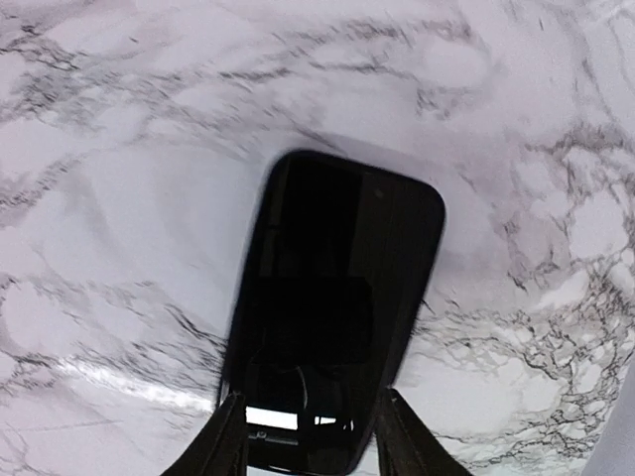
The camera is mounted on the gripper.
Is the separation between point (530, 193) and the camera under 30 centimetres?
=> yes
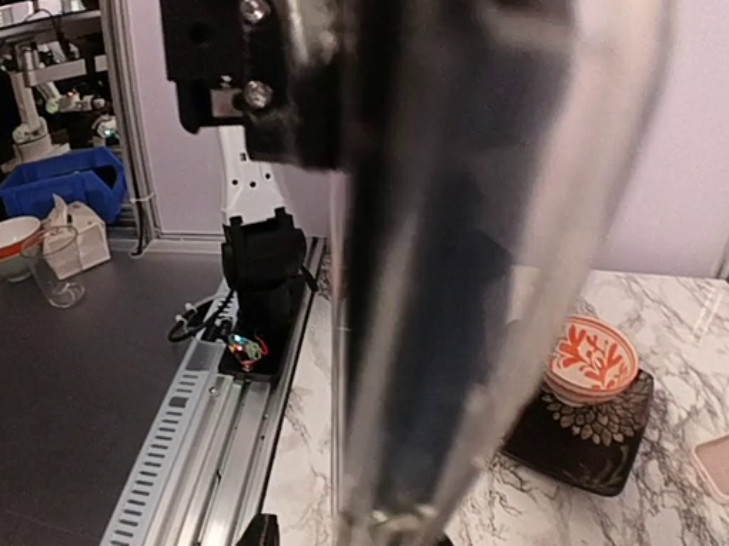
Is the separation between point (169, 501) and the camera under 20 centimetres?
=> no
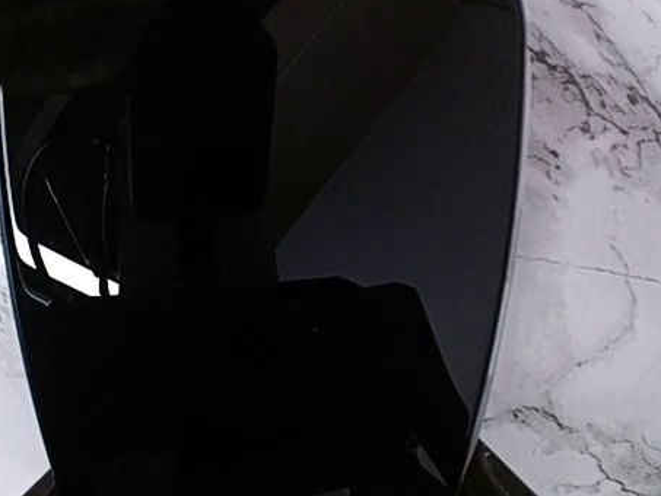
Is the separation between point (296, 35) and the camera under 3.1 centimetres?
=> no
